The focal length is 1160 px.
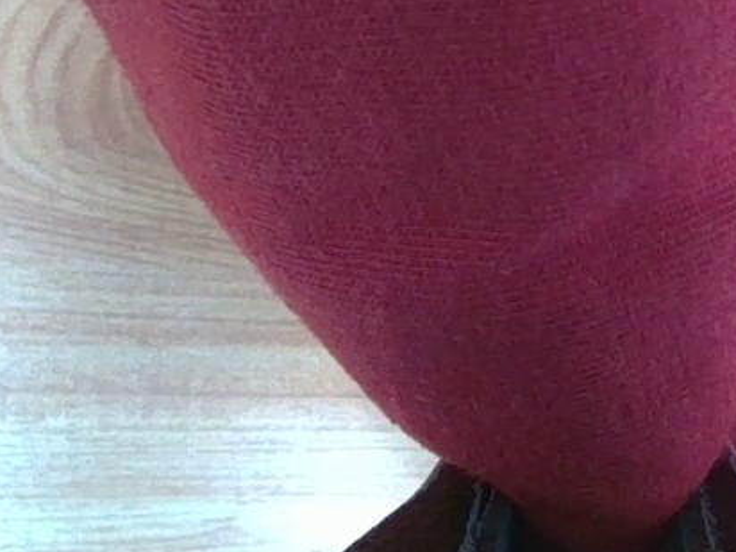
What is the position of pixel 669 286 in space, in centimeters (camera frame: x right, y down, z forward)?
(2.8, 0.1, 10.4)

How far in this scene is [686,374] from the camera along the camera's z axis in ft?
0.354

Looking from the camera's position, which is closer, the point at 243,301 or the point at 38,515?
the point at 243,301

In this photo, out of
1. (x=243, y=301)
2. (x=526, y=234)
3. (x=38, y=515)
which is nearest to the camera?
(x=526, y=234)

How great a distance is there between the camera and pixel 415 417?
0.373 ft

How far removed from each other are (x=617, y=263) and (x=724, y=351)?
0.018 m

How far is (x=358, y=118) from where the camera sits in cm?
9.3

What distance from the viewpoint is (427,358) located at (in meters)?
0.107

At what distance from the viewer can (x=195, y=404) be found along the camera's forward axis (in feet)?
0.561

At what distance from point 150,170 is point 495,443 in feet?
0.188

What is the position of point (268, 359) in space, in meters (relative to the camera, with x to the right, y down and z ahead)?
(-0.013, 0.012, 0.167)

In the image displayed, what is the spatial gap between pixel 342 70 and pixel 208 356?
3.19 inches

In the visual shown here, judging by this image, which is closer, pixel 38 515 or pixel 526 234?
pixel 526 234

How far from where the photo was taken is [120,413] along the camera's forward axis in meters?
0.170

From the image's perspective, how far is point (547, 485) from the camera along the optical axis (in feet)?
0.372

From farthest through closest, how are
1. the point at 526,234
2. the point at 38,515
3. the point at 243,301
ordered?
1. the point at 38,515
2. the point at 243,301
3. the point at 526,234

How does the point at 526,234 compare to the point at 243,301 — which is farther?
the point at 243,301

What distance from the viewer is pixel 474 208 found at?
97 millimetres

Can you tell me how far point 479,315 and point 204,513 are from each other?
0.096m

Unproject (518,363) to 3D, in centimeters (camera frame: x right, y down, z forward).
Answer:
(1.4, 0.8, 10.6)

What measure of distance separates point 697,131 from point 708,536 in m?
0.035

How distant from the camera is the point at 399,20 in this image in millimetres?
88
